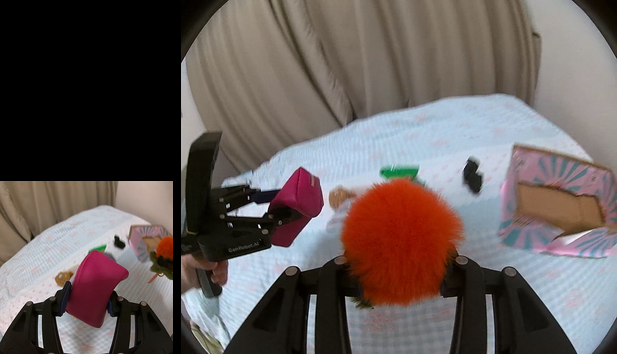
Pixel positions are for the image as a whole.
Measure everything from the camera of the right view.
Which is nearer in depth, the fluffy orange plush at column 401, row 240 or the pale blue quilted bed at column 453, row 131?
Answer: The fluffy orange plush.
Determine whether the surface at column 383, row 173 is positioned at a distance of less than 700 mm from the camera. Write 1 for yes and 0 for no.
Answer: 1
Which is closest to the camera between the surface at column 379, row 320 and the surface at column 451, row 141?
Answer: The surface at column 379, row 320.
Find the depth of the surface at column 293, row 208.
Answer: 163 mm.
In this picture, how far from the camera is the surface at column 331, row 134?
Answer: 677 mm.
